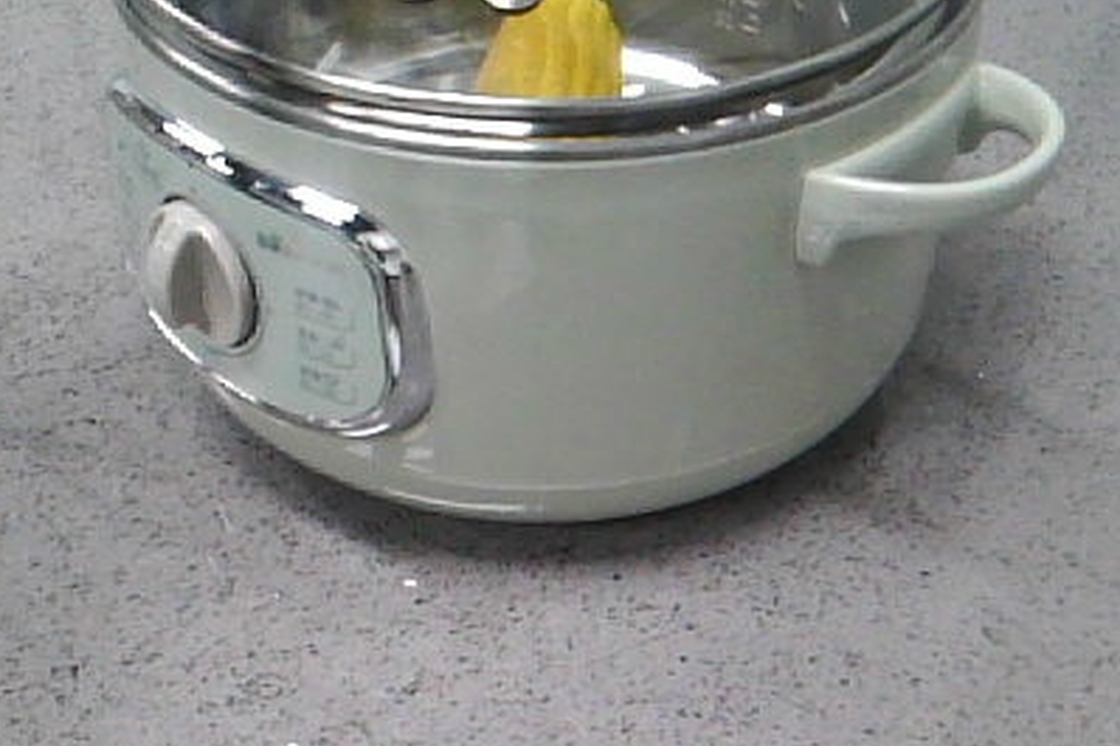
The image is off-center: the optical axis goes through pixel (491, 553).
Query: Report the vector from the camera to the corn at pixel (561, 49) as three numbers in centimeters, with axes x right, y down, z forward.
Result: 2.1, -15.3, 42.4
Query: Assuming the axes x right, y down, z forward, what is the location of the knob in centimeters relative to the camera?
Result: -7.5, -7.0, 35.4
